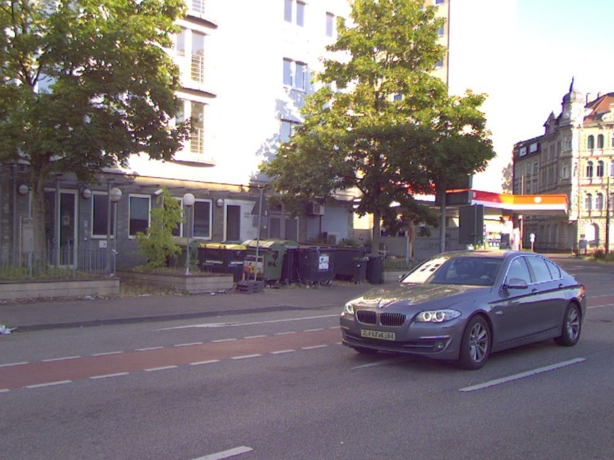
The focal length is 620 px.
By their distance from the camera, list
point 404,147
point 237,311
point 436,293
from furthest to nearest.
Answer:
point 404,147 > point 237,311 > point 436,293

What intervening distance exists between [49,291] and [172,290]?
363 cm

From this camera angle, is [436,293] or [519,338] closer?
[436,293]

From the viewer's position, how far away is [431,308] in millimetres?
7790

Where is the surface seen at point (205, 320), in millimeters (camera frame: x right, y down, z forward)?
(-2085, 1796, 12622)

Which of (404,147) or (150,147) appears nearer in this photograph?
(150,147)

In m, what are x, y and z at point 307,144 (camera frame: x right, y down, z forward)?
(0.00, -2.92, 22.28)

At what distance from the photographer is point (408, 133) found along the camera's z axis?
22150 mm

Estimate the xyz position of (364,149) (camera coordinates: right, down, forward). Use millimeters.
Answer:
(2047, -2803, 23199)

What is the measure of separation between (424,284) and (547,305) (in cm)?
198

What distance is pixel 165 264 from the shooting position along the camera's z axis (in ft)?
64.9

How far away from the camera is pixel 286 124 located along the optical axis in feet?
103

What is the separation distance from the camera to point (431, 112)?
23.2 m

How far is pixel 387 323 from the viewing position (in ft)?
26.2

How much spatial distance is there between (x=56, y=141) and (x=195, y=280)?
217 inches

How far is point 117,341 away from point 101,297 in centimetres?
597

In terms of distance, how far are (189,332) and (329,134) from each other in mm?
13804

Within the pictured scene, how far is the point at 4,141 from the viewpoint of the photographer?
1769 centimetres

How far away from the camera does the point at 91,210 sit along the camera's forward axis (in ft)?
86.6

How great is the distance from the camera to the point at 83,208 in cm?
2115

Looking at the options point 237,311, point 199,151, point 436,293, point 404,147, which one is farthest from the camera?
point 199,151

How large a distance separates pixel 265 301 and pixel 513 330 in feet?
27.5

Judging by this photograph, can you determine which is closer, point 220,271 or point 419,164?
point 220,271
